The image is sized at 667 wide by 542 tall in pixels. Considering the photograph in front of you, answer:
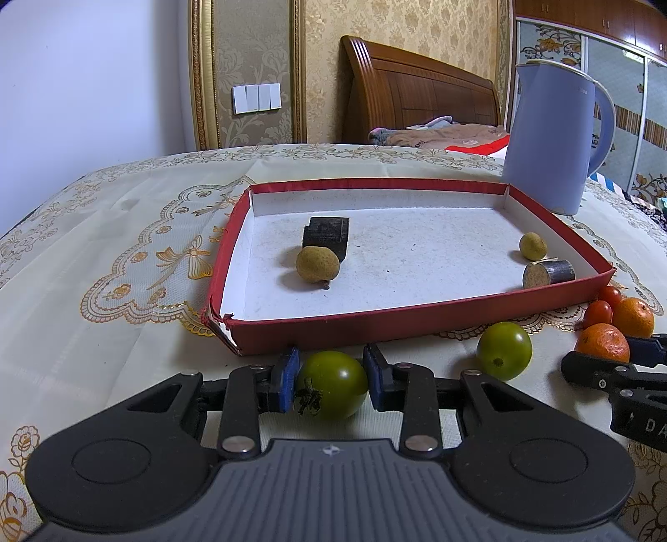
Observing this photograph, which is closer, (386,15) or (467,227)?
(467,227)

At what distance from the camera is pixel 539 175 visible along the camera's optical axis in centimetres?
37.4

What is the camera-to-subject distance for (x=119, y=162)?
0.718m

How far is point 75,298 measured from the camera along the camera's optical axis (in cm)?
20.7

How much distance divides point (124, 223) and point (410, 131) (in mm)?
1167

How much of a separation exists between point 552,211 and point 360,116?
95.2 centimetres

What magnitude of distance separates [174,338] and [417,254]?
7.95 inches

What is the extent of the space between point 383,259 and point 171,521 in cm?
23.9

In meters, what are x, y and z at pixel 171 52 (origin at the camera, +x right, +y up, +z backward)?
(-0.475, 0.670, -0.661)

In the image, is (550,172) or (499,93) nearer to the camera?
(550,172)

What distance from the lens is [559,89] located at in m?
0.296

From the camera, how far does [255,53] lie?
77.7cm

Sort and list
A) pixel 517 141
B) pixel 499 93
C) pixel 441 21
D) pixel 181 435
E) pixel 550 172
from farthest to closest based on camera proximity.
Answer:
pixel 499 93, pixel 441 21, pixel 517 141, pixel 550 172, pixel 181 435

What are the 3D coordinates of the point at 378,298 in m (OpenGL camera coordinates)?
(0.033, -0.015, -0.217)

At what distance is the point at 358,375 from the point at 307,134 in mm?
1150

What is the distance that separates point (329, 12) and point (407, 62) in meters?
0.498

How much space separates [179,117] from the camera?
0.792 m

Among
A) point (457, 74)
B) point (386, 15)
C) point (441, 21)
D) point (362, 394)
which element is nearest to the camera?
point (362, 394)

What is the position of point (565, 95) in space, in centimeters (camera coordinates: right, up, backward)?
(33.9, 26.1, -29.5)

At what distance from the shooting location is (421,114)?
137.4 cm

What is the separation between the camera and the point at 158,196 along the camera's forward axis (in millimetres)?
387

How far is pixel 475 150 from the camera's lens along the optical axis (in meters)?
1.162
